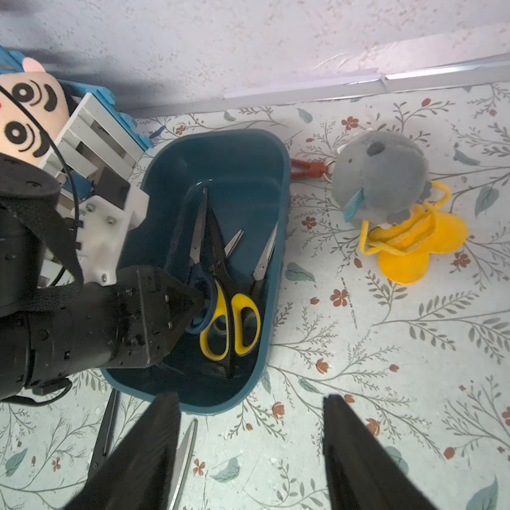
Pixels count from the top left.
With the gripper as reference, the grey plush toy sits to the right.
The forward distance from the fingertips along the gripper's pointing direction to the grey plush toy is 16.7 centimetres.
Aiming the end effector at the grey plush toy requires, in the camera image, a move up.
